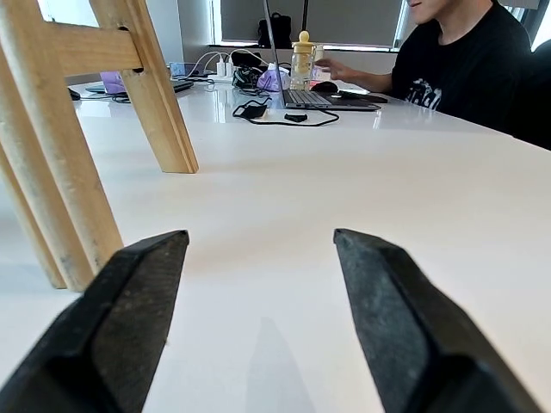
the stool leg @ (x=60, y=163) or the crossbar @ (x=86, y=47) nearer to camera The stool leg
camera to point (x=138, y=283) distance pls 7cm
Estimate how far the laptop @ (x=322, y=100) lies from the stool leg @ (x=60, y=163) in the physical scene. 77cm
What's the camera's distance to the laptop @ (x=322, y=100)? 77cm
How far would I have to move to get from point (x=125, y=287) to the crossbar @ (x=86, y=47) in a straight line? 17cm
